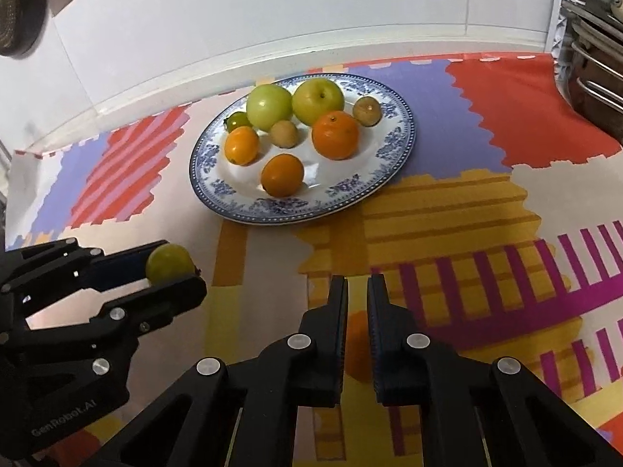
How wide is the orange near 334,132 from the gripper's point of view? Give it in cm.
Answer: The orange near 334,132: about 3.9 cm.
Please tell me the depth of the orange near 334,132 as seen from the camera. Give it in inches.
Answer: It's roughly 9.2 in from the lens.
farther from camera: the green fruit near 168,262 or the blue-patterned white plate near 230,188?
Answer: It's the blue-patterned white plate.
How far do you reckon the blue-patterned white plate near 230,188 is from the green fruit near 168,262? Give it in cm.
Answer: That's roughly 12.4 cm.
